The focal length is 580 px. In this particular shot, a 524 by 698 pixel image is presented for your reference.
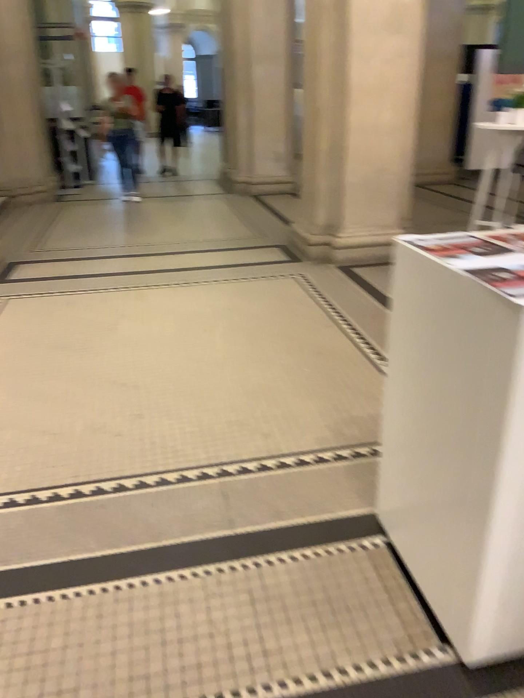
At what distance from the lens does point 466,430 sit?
55.0 inches

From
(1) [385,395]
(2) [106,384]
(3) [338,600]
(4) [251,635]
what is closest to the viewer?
(4) [251,635]

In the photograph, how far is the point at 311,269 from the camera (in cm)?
494

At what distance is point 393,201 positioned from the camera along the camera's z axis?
4.97 meters

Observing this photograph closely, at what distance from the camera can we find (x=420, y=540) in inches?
68.1

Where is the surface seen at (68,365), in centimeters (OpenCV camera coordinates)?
(-109, 14, 328)

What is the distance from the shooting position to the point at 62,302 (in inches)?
169

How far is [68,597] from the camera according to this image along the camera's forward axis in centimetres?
174

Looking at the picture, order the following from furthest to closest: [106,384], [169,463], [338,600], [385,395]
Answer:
1. [106,384]
2. [169,463]
3. [385,395]
4. [338,600]

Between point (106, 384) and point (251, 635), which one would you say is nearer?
point (251, 635)

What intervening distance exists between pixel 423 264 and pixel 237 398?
60.6 inches

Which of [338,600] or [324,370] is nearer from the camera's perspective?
[338,600]

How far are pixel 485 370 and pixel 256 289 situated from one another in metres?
3.29

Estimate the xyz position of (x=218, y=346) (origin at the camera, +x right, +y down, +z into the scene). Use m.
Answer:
(-0.26, 0.03, 3.48)

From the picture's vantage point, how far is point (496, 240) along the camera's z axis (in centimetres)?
164

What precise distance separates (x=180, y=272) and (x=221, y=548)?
332 cm

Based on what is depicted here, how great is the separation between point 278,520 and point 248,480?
26 cm

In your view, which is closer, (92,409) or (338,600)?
(338,600)

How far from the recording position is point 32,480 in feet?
7.43

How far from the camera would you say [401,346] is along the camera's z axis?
1.72 meters

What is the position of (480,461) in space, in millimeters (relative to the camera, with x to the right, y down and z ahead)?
(508, 277, 1342)

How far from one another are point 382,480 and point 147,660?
0.94 meters

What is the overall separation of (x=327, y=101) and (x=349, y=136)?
1.38ft
